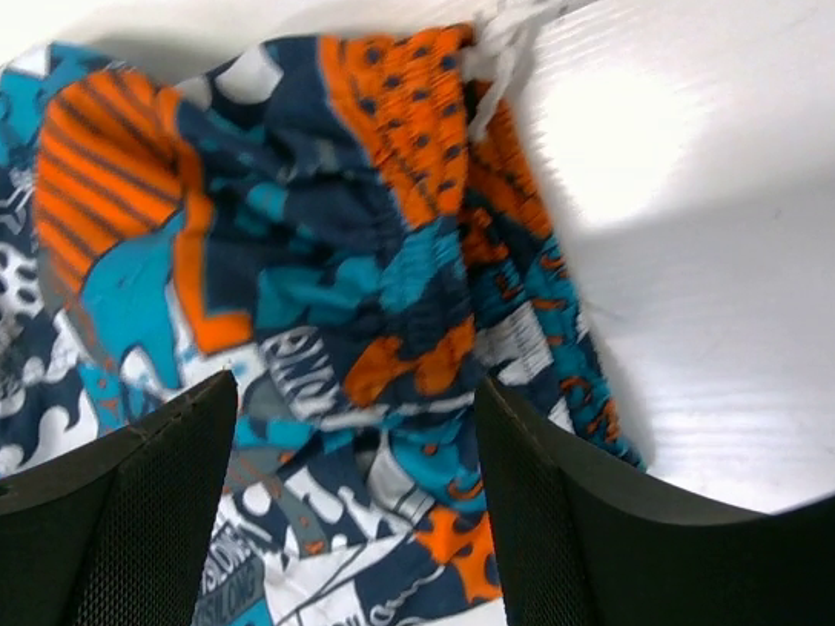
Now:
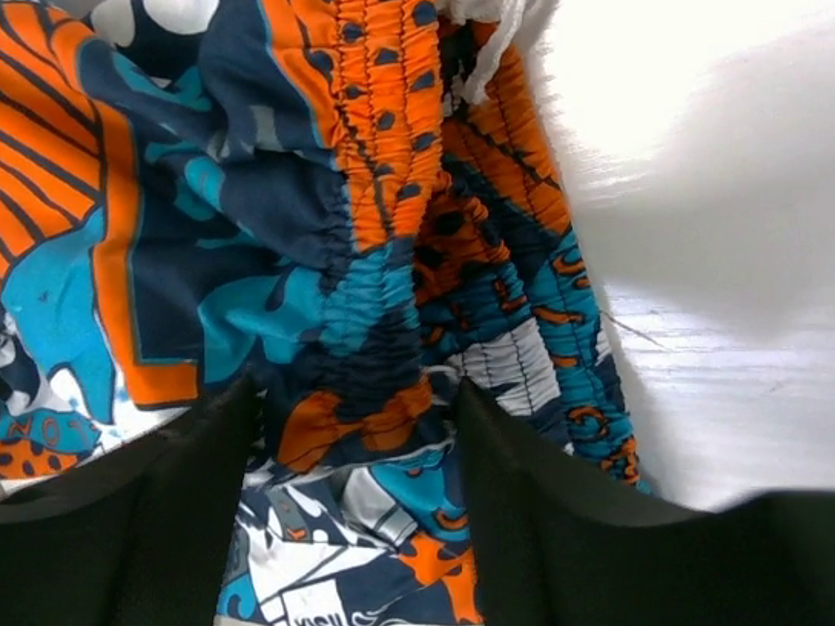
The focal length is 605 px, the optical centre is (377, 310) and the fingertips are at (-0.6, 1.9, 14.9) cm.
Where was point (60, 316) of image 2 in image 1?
[133, 297]
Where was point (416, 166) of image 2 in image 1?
[448, 170]
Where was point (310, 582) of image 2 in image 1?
[328, 591]
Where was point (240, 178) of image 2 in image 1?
[301, 194]
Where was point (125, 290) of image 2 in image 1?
[199, 264]
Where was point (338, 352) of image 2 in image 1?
[396, 308]
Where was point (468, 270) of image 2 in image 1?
[476, 268]
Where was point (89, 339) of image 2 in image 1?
[157, 312]
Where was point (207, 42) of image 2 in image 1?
[274, 103]
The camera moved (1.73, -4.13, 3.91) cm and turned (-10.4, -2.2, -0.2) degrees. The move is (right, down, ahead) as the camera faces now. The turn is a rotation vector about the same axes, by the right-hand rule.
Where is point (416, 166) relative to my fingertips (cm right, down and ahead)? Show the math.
Match in image 1: (448, 170)
Lens distortion: small
Corrected for the turn = (448, 170) rotated by (10.4, 2.2, 0.2) degrees = (478, 47)
Disparity in y = 47 - 166 = -119 px
Pixels from centre = 47 - 310 = -263 px
Depth = (focal length * move down - pixels from centre * move ahead) / disparity = (605 * (-4.13) - (-263) * 3.91) / (-119) = (-2498.65 - (-1028.33)) / (-119) = -1470.32 / (-119) = 12.4 cm
Right of the camera = (x - centre x) * depth / focal length = (416 - 377) * 12.4 / 605 = 0.8 cm
Down from the camera = (y - centre y) * depth / focal length = (166 - 310) * 12.4 / 605 = -3.0 cm
From the fingertips = (right, down, depth) - fingertips = (0.8, -3.0, 12.4) - (-0.6, 1.9, 14.9) = (1.4, -4.9, -2.5) cm
Is that point where the fingertips would close? no
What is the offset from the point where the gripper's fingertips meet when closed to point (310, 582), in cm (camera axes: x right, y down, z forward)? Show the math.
Match in image 1: (328, 591)
Lens distortion: small
Corrected for the turn = (328, 591) rotated by (10.4, 2.2, 0.2) degrees = (353, 466)
Disparity in y = 466 - 582 = -116 px
Pixels from centre = 466 - 310 = 156 px
Depth = (focal length * move down - pixels from centre * move ahead) / disparity = (605 * (-4.13) - 156 * 3.91) / (-116) = (-2498.65 - 609.96) / (-116) = -3108.61 / (-116) = 26.8 cm
Right of the camera: about -3.0 cm
Down from the camera: about 12.2 cm
From the fingertips = (right, down, depth) - fingertips = (-3.0, 12.2, 26.8) - (-0.6, 1.9, 14.9) = (-2.4, 10.3, 11.9) cm
Is that point where the fingertips would close? no
